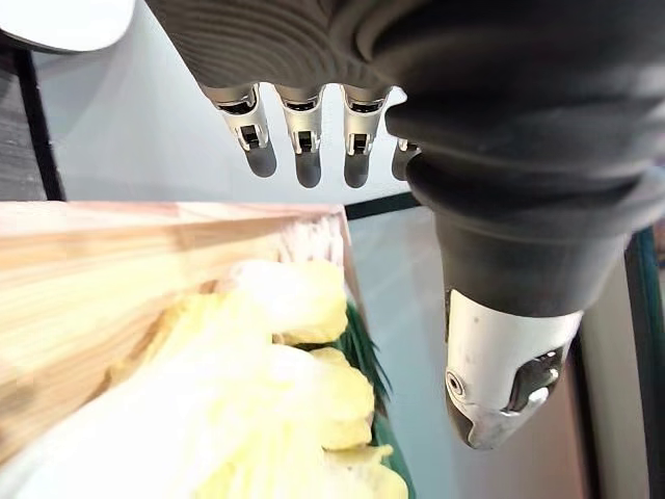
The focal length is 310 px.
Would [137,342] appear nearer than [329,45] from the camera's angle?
No

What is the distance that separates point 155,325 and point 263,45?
117mm

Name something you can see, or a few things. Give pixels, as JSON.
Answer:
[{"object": "cabbages", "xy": [282, 386]}]

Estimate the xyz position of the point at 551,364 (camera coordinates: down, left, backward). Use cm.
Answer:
(2.9, -5.9, -8.8)

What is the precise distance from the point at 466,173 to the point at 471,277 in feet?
0.099

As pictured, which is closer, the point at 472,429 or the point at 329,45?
the point at 329,45

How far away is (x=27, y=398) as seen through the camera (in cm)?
9.9

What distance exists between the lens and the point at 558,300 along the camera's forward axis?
0.071 metres

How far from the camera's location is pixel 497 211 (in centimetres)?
6.1

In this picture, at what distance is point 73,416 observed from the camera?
0.099 m

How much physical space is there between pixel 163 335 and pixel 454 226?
0.420ft

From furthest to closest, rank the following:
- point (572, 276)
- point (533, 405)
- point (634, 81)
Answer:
point (533, 405)
point (572, 276)
point (634, 81)

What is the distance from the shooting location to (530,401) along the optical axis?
0.098 metres

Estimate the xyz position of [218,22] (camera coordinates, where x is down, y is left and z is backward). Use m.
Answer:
(-0.056, 0.029, -0.074)

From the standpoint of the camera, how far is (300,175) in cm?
18.9

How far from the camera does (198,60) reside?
0.301ft

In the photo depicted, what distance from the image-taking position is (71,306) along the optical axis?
0.117 meters

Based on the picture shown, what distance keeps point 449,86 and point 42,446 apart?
14.1 centimetres
